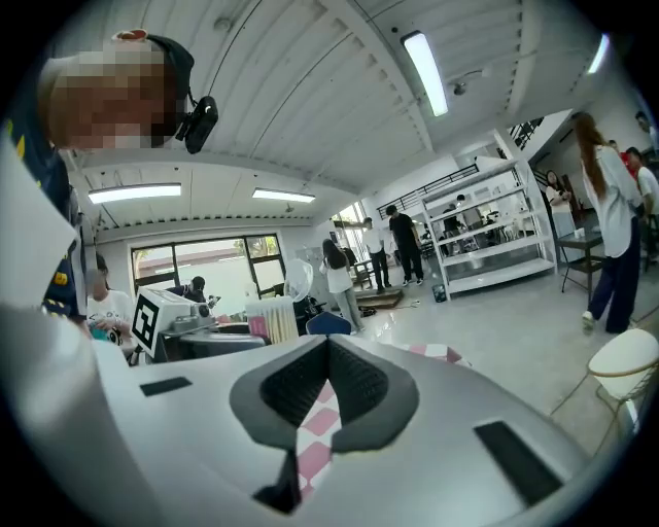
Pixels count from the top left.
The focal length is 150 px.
What is the distance between the camera and the spot at [248, 179], in feet? Answer: About 7.3 feet
Which one is more distant from the lens: the spot at [270, 237] or the spot at [330, 328]? Answer: The spot at [270, 237]
The spot at [321, 116] — depth, in feet? Answer: About 4.9 feet
How far is the spot at [348, 304] from me, looking through this camera, in feet? Answer: About 8.1 feet
